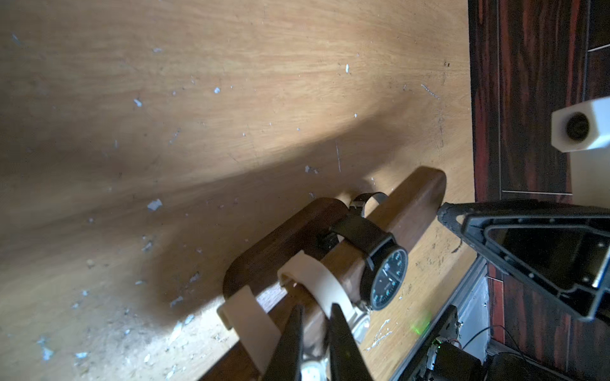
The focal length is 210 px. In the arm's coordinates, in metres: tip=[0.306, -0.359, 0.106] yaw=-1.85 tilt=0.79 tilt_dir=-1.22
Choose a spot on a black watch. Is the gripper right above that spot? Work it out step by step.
Black watch: at (386, 258)
Going straight down, the gripper lands at: (243, 262)
Gap right in the picture ≈ 0.052 m
Gap up in the picture ≈ 0.014 m
Picture right, in the arm's axes = (cos(yaw), sin(yaw)) = (cos(-1.85), sin(-1.85)) = (-0.276, -0.961)
Picture up, in the arm's axes = (-sin(yaw), cos(yaw)) = (0.961, -0.276)
Move = gap right * picture right + gap up * picture up = 0.052 * (-0.276, -0.961) + 0.014 * (0.961, -0.276) = (-0.001, -0.054) m
Goal = tip + move = (0.306, -0.359) + (-0.001, -0.054) = (0.305, -0.413) m
Length of the move = sqrt((-0.001)^2 + (-0.054)^2) = 0.054 m
Lined up (within 0.02 m)? 0.054 >= 0.02, so no
